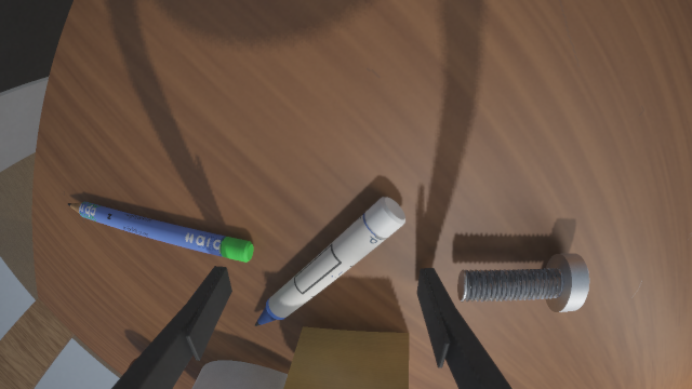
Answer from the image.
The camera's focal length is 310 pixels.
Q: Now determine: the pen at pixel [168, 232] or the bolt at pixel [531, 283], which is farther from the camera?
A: The pen
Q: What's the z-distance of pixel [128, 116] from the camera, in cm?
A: 10.3cm
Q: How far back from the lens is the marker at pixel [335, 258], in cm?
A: 10.6cm
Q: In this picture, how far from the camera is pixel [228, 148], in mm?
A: 104mm
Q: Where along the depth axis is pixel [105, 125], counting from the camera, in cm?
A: 10.7cm
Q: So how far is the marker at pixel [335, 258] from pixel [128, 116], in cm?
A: 10.0cm
